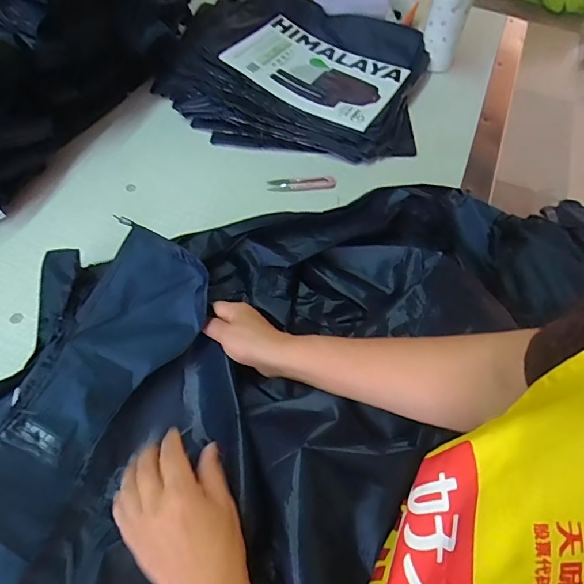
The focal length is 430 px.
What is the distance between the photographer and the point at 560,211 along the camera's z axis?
1.05m

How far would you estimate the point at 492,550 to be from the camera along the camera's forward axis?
20.8 cm

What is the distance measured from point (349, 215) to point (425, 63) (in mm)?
482

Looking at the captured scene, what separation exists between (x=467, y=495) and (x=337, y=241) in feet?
1.14

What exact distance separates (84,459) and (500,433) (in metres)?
0.36

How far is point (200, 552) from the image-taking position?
0.30 metres

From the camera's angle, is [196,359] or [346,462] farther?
[196,359]

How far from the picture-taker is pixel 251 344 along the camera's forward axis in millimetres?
434

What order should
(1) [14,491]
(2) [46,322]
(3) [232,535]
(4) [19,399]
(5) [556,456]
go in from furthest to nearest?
1. (2) [46,322]
2. (4) [19,399]
3. (1) [14,491]
4. (3) [232,535]
5. (5) [556,456]

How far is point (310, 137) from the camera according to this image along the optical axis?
27.62 inches

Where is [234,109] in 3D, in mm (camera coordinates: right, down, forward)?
(-94, -297, 702)

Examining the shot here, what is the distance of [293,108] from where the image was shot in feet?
2.41

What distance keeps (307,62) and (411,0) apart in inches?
13.42

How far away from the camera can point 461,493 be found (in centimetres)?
24.3

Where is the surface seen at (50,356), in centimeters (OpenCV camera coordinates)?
(-24.8, 6.6, 44.5)

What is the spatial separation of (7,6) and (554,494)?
74.8cm

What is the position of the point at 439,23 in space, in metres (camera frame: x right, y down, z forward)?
(0.267, -0.485, 0.782)

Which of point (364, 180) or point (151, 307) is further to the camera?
point (364, 180)

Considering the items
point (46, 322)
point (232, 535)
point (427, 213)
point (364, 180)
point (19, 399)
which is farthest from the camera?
point (364, 180)

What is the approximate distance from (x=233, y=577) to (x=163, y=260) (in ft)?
1.04

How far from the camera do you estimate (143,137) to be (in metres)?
0.71

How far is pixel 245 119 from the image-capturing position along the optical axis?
70.3 cm

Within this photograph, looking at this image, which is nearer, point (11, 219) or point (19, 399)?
point (19, 399)
